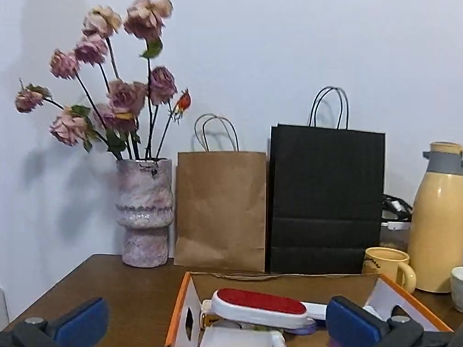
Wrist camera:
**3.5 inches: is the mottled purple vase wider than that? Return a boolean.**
true

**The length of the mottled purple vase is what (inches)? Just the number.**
9.4

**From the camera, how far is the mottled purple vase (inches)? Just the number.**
28.2

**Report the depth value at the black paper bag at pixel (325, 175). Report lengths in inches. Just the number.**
27.9

